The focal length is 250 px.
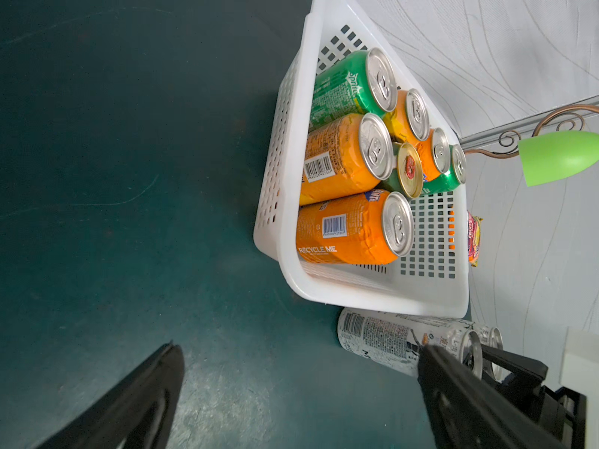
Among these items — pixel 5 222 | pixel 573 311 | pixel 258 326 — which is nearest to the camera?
pixel 5 222

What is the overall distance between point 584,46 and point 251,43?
0.663m

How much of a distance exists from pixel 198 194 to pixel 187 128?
56 millimetres

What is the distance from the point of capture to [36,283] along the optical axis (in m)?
0.157

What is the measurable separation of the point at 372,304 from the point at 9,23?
30.9 cm

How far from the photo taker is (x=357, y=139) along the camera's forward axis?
19.6cm

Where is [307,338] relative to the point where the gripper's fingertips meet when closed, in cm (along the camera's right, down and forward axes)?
(0.8, 7.6, 20.0)

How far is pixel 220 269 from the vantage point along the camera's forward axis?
0.771ft

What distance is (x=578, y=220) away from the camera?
602 millimetres

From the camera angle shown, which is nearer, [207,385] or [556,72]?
[207,385]

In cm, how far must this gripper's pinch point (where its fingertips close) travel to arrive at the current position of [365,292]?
12.4

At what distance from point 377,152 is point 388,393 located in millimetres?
358

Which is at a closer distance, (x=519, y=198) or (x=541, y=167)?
(x=541, y=167)

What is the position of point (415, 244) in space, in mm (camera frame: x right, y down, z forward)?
(187, 30, 407)

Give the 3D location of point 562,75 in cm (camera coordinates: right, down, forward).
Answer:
(58.5, -31.0, 54.5)

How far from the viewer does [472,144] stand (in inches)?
30.19

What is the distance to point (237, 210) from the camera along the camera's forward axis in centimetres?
25.1

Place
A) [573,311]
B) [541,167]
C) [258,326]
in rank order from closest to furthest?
[258,326] → [541,167] → [573,311]

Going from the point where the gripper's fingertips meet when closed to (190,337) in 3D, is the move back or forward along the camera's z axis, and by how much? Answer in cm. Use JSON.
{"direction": "forward", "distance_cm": 11.7}

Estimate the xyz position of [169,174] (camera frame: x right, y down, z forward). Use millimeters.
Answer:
(-110, -40, 212)

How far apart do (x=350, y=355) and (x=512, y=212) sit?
656 mm

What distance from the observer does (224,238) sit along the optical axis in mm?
240

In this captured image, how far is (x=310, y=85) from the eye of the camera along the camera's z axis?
185mm

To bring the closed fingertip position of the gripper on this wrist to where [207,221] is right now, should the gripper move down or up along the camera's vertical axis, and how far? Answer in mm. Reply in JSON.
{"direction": "up", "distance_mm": 51}

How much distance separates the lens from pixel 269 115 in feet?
0.943

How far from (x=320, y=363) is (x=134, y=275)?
8.79 inches

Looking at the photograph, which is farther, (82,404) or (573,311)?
(573,311)
